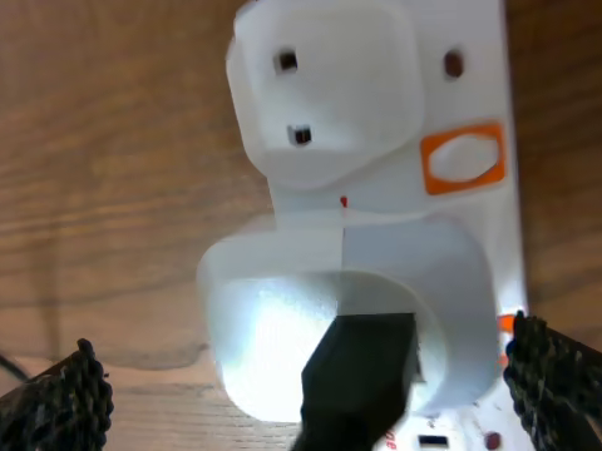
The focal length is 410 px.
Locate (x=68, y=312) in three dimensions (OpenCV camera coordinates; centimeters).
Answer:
(-10.7, 4.0, 18.4)

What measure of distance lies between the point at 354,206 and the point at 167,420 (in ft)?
0.48

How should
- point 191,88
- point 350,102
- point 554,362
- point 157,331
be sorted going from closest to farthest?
point 554,362
point 350,102
point 191,88
point 157,331

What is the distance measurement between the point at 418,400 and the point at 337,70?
0.252 ft

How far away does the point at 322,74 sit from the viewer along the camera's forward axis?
0.10m

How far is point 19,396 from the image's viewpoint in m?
0.07

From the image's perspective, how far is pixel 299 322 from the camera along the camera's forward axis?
86mm

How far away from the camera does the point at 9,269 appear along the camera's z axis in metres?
0.19

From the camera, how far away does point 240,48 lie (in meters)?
0.10

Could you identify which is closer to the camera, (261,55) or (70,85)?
(261,55)

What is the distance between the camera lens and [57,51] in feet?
0.49

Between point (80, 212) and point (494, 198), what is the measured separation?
15.4 centimetres

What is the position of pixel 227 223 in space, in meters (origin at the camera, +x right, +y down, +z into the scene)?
(-0.027, -0.001, 0.151)

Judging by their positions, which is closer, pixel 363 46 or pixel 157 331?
pixel 363 46

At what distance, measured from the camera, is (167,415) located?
0.614 feet

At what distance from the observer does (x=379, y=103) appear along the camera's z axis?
0.322ft

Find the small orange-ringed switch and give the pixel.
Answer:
(465, 158)

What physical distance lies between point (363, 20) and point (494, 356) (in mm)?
78
